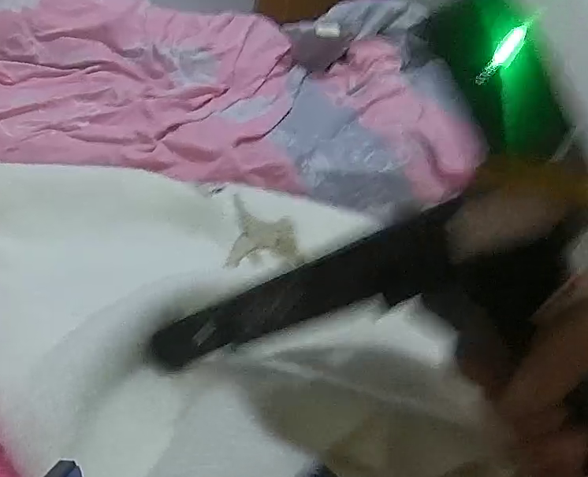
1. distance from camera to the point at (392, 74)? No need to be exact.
35 inches
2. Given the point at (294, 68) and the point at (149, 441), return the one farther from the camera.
the point at (294, 68)
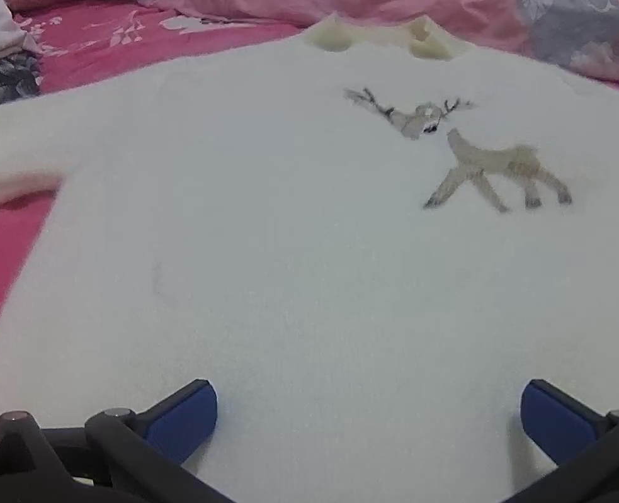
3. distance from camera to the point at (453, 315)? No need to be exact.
7 inches
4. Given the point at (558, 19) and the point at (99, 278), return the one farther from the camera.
the point at (558, 19)
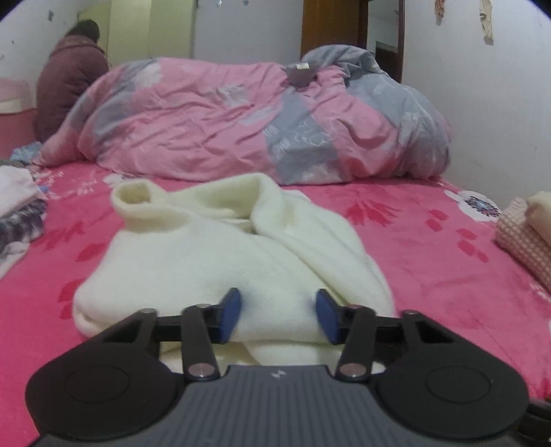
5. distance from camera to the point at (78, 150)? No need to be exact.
29 inches
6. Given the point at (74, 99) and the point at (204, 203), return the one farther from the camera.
the point at (74, 99)
